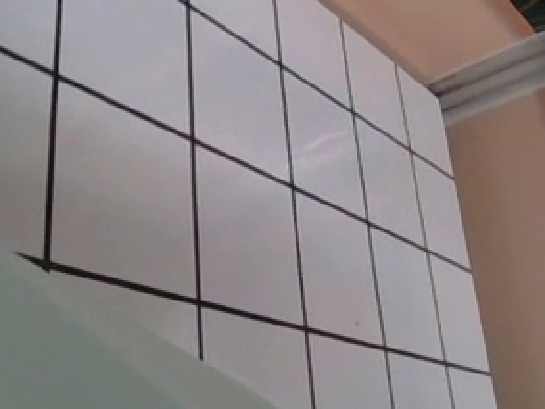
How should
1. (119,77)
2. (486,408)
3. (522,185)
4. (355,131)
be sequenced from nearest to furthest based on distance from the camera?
1. (119,77)
2. (355,131)
3. (486,408)
4. (522,185)

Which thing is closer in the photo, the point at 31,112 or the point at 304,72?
the point at 31,112

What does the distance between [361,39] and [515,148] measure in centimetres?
23.6

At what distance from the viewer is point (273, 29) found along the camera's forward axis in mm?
575

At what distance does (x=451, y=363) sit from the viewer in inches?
25.48

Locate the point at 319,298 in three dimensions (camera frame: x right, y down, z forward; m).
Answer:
(0.031, 0.063, 0.511)

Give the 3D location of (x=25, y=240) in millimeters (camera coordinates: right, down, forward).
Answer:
(-109, 16, 335)

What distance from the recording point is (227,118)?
1.605 ft

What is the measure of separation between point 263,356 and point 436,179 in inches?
14.29

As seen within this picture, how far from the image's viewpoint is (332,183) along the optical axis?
0.57 meters

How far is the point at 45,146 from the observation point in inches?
14.17

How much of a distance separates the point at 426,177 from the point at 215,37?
0.30m

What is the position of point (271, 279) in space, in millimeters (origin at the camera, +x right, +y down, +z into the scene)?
(-1, 46, 475)

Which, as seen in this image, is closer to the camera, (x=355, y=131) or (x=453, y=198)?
(x=355, y=131)

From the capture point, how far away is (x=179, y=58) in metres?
0.47

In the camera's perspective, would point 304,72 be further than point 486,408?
No

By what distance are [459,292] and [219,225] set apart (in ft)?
1.10

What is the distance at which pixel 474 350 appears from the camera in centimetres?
69.3

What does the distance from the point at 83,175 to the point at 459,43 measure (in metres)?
0.54

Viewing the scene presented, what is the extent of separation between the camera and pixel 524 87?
0.82 metres

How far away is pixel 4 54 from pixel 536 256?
1.927ft

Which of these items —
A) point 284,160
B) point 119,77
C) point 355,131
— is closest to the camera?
point 119,77

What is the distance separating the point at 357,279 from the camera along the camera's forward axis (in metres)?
0.56
